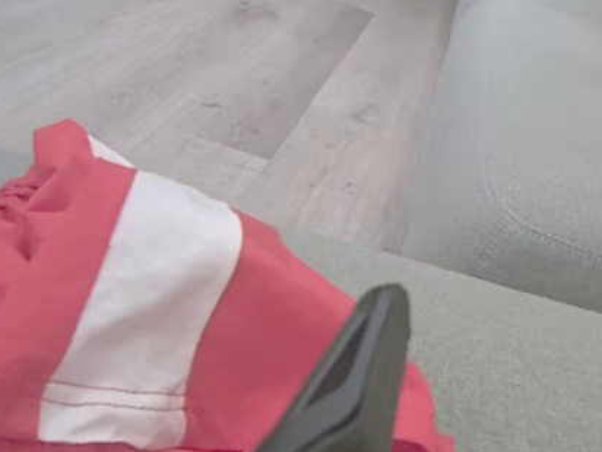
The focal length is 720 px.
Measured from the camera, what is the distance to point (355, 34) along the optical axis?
211.9cm

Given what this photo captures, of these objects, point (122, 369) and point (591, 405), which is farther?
point (591, 405)

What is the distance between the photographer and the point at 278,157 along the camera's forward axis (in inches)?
53.24

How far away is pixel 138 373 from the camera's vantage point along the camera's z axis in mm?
237

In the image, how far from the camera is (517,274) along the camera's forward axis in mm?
626

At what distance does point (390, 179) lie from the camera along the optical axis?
4.544 feet

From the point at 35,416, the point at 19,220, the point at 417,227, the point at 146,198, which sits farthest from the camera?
the point at 417,227

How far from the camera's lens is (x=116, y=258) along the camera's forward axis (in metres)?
0.242

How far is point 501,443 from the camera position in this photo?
0.317 metres

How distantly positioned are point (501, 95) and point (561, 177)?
9.53 inches

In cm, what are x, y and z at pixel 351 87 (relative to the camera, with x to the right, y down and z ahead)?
(11.9, -32.8, 175.0)

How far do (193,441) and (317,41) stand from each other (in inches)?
71.33

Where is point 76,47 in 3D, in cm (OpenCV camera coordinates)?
(-40.0, -33.4, 154.3)

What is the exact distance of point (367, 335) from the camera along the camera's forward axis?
0.311 feet

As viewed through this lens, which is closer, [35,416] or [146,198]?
[35,416]

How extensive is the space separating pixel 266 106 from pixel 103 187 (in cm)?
130.1

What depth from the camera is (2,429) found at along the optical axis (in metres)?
0.215

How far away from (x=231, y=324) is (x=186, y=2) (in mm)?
1819

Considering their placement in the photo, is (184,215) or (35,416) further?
(184,215)

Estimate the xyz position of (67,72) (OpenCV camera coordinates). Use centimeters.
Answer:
(-38.8, -26.8, 144.5)

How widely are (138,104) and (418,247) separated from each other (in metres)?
0.786

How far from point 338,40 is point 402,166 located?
69.9cm

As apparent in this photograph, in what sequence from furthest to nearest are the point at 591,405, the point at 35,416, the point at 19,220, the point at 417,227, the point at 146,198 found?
the point at 417,227
the point at 591,405
the point at 19,220
the point at 146,198
the point at 35,416
